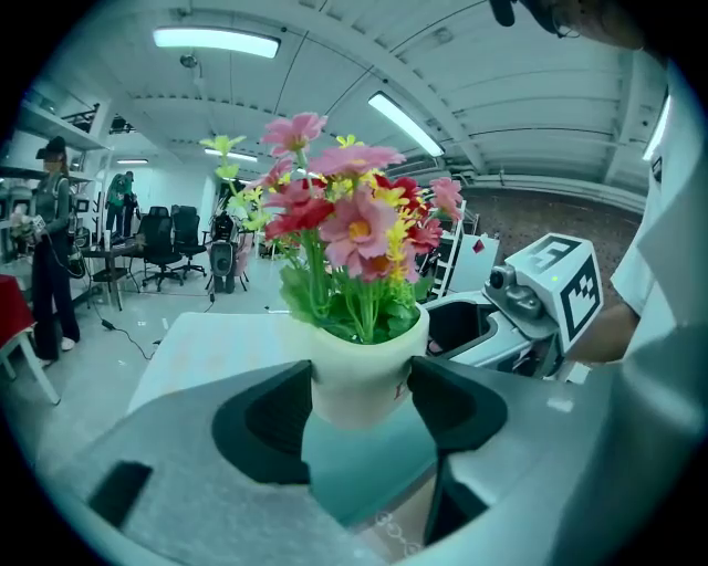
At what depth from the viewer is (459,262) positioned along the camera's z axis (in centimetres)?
219.8

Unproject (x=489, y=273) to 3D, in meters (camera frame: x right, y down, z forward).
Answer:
(1.713, -0.099, 1.850)

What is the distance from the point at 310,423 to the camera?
0.600 ft

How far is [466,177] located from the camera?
7.386 feet

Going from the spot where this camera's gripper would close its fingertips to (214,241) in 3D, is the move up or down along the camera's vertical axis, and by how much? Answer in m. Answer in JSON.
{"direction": "up", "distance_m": 0.575}

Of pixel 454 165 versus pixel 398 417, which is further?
pixel 454 165

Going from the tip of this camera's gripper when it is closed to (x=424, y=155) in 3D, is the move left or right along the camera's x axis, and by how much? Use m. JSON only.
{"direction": "right", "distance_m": 1.144}

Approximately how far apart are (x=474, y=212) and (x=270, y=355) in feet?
11.29

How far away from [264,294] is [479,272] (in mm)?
3144

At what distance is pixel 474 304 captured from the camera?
16.4cm

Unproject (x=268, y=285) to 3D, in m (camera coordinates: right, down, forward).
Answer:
(-1.630, 0.084, 2.816)

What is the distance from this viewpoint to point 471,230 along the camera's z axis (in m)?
2.49

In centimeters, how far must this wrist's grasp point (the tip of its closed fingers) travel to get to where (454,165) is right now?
354.5

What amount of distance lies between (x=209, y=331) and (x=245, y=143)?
15.407ft

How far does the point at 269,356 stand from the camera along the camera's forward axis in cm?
30.2

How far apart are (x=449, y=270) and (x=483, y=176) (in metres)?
1.64

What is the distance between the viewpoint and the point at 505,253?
2.11 meters

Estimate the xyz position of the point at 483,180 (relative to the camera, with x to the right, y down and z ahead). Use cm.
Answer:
(198.6, -159.0, 202.6)

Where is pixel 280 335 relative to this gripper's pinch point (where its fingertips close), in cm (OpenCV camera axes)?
(-20.1, 8.2, 27.2)

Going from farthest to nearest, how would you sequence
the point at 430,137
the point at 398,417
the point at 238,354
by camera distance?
the point at 430,137
the point at 238,354
the point at 398,417

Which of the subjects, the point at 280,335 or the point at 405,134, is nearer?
the point at 280,335

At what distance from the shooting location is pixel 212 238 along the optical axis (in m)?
1.77

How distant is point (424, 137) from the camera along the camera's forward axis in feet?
5.17

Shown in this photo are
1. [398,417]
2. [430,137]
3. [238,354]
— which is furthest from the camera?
[430,137]

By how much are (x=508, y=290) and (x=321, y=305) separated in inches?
6.93

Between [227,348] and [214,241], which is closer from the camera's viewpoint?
[227,348]

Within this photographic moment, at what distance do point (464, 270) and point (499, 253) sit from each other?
56.9cm
